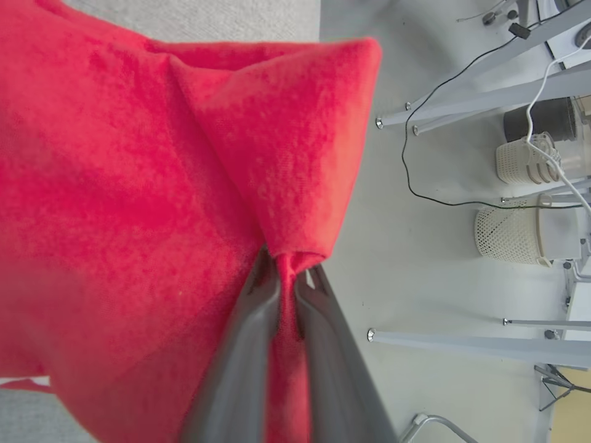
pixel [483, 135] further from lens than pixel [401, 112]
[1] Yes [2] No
1
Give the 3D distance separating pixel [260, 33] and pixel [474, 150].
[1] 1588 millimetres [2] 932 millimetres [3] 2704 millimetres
1
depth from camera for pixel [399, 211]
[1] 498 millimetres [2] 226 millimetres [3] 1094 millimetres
3
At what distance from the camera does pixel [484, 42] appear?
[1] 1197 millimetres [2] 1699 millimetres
2
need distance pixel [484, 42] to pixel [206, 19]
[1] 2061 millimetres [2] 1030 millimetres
1
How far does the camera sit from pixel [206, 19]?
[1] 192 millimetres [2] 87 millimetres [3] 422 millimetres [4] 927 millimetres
1
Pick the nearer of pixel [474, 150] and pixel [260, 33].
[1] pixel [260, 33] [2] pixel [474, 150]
1
